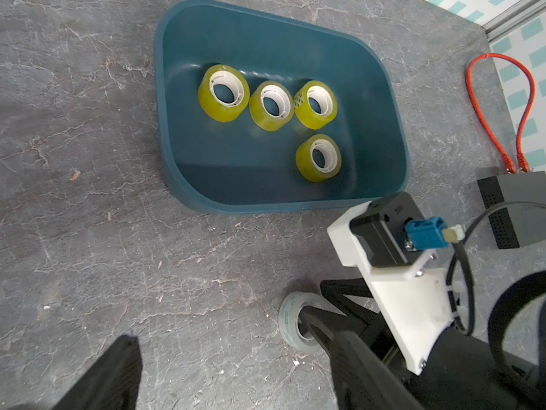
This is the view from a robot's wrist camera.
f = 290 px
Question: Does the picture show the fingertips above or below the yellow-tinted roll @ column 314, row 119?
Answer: below

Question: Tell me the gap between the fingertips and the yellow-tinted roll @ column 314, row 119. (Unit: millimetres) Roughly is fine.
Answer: 273 millimeters

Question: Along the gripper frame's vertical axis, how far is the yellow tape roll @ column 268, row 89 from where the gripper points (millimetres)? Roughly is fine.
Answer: 40 millimeters up

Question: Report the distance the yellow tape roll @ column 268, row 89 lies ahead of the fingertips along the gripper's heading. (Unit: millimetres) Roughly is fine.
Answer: 254 millimeters

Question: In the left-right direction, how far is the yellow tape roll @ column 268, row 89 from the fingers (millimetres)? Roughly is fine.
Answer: 41 millimeters right

